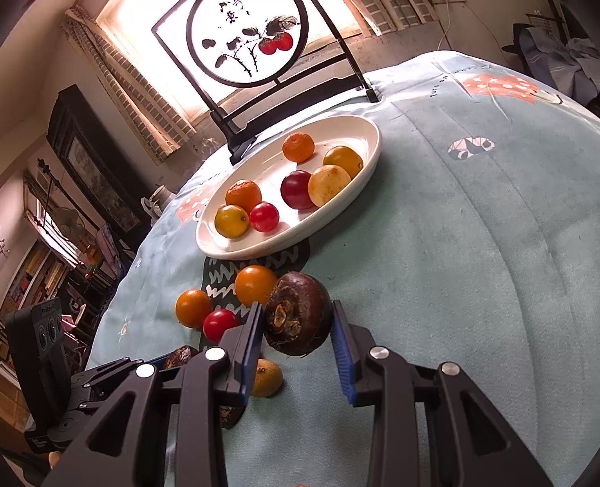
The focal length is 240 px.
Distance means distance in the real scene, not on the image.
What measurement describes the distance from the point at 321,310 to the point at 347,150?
16.7 centimetres

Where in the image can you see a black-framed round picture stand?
[248,38]

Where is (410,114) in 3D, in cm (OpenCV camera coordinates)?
(14.7, -17.1, 26.2)

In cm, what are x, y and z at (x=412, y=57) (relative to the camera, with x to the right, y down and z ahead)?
(50.7, -84.1, 75.6)

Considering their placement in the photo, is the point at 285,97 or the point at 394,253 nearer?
the point at 394,253

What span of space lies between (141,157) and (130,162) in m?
0.121

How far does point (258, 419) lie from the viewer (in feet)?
0.402

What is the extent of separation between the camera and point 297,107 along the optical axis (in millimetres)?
487

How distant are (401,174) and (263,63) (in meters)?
0.436

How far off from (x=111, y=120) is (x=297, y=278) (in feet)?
6.027

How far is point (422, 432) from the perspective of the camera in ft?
0.245

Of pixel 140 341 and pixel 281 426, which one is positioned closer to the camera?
pixel 281 426

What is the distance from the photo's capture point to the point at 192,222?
0.411m

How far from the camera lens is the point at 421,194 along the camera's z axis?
0.172 m

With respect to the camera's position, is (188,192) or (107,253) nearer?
(188,192)

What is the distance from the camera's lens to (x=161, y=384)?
6.1cm

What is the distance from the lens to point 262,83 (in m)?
0.460

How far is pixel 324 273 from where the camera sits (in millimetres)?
181
